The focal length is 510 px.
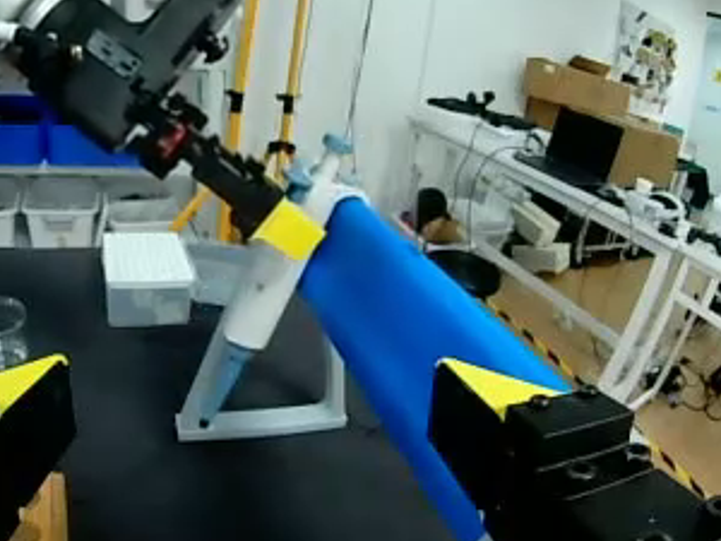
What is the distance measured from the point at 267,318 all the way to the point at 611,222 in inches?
63.96

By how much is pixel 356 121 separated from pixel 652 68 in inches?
124.92

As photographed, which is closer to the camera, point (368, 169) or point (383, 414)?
point (383, 414)

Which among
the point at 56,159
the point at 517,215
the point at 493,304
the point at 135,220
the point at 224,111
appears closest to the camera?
the point at 56,159

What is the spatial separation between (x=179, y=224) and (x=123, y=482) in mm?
1526

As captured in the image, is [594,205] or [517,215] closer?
[594,205]

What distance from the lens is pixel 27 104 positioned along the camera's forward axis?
178.1 centimetres

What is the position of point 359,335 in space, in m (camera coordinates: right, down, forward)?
(0.000, 0.032, 0.254)

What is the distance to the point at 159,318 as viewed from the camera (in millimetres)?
574

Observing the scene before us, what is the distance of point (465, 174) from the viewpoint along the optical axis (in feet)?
10.18

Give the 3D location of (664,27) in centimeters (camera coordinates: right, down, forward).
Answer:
(300.2, -204.6, 375.5)

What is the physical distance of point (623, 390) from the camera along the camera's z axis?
1.65m

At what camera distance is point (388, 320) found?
0.24 metres

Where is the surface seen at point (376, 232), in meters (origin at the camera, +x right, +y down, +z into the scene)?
(0.008, -0.020, 0.268)

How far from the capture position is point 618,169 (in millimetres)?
2747

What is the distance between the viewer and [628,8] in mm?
3428

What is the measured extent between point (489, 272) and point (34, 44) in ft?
6.10

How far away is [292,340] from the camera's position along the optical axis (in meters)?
0.61

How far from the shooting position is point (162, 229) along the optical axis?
198.6 cm

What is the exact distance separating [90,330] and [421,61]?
261.6 cm

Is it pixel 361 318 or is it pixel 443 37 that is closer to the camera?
pixel 361 318

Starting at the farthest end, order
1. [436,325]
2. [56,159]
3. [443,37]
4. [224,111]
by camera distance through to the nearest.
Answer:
[443,37], [224,111], [56,159], [436,325]

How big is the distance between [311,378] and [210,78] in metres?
1.92
